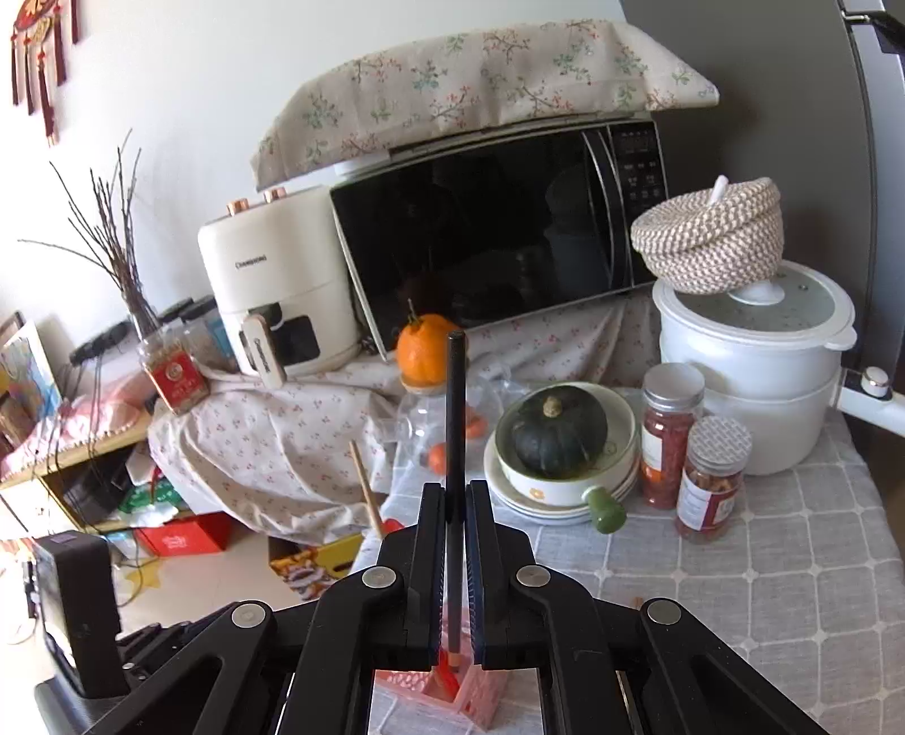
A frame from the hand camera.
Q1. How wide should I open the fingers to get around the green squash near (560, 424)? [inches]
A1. 3.8 inches

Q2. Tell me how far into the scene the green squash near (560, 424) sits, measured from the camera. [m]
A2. 0.383 metres

